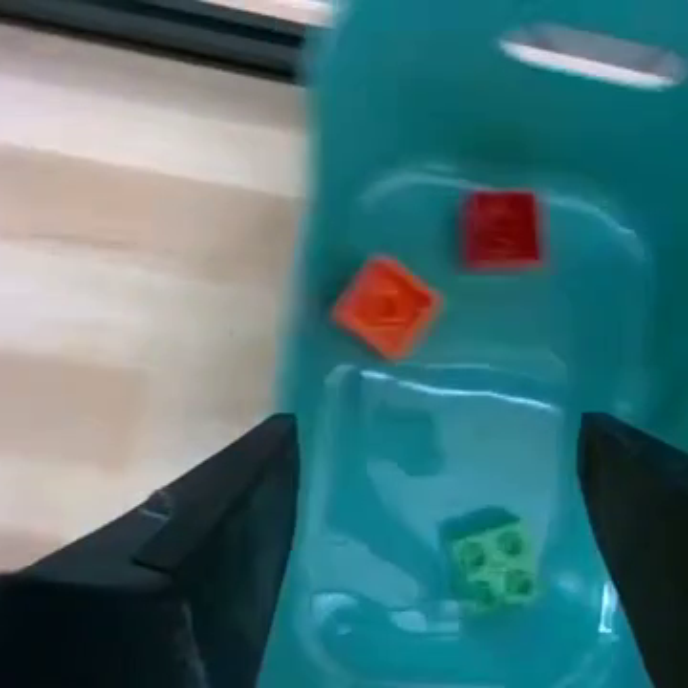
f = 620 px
In terms of the image's left and right, which way does the red cube @ [499, 228] go to reach the orange cube @ [387, 302]?
Answer: Left
Vertically in the image, from the orange cube @ [387, 302] to the green cube @ [484, 555]: up or down?
Answer: Down
Is the gripper positioned left of the green cube @ [484, 555]? Yes or no?
Answer: Yes
